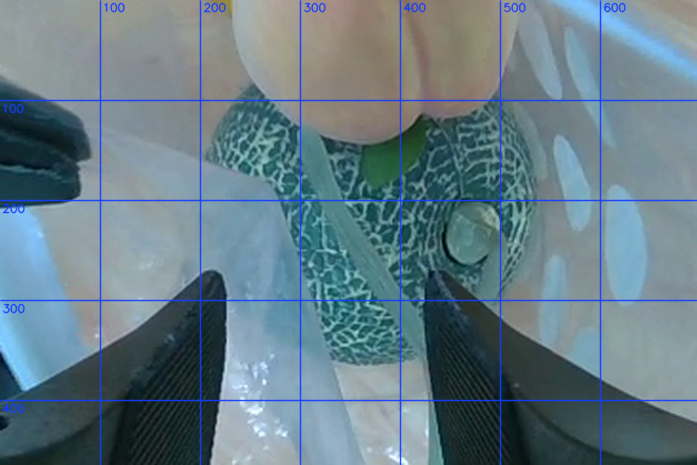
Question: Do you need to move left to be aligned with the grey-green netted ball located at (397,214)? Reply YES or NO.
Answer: NO

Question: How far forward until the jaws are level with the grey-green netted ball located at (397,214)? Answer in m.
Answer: ~0.050 m

